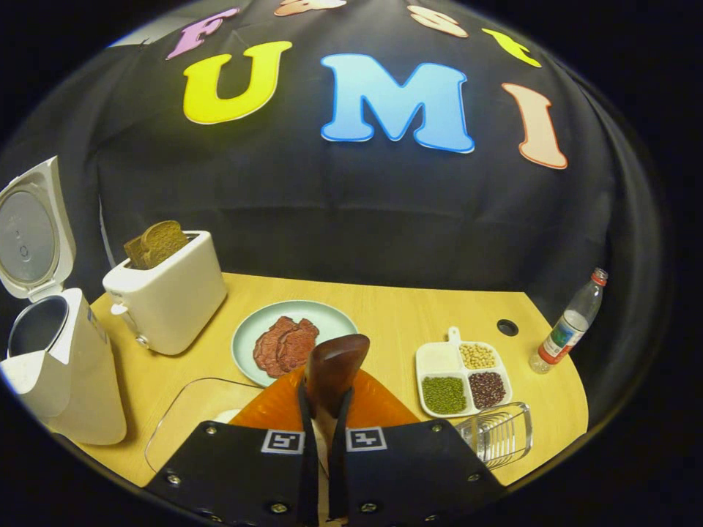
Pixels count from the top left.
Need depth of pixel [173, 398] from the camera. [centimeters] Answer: 21.2
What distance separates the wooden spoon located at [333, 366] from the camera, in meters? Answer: 0.087
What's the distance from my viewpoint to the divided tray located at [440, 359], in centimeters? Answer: 32.6
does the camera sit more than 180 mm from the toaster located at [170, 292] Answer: yes
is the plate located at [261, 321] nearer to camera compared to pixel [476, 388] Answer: no
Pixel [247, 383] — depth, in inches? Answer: 10.8
